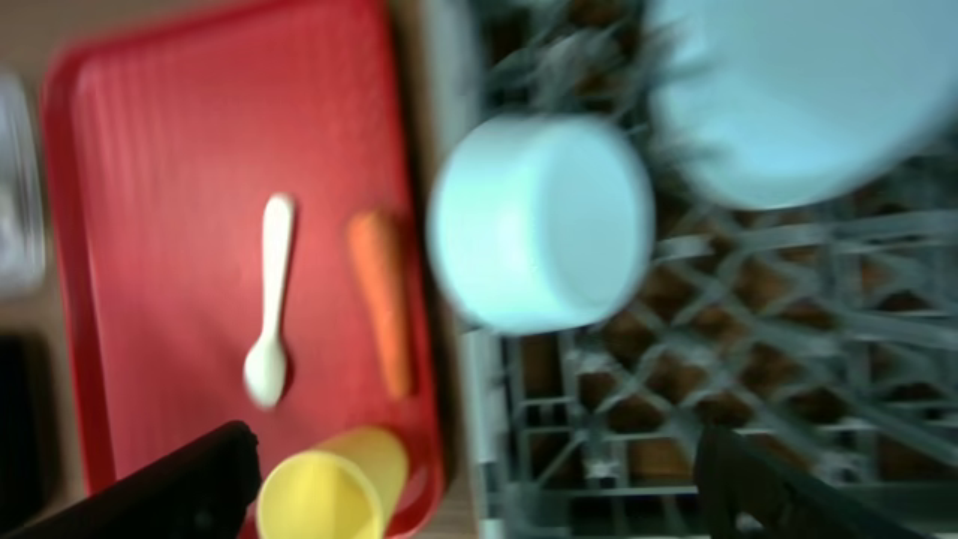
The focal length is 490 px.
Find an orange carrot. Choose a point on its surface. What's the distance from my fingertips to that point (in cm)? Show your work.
Where the fingertips would meet: at (473, 446), depth: about 9.5 cm
Orange carrot: at (374, 231), depth: about 31.7 cm
Forward = object depth - fingertip depth = 31.7 - 9.5 = 22.2 cm
Right of the fingertips: about -6.5 cm
Down from the fingertips: about -5.9 cm
Distance = sqrt(forward^2 + right^2 + down^2) = sqrt(22.2^2 + (-6.5)^2 + (-5.9)^2) = 23.9 cm
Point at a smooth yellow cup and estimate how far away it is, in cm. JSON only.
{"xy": [331, 491], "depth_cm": 33.2}
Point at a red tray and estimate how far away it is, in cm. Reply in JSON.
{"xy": [217, 110], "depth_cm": 37.7}
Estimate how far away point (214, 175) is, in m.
0.378
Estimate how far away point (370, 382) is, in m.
0.355
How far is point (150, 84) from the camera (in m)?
0.388
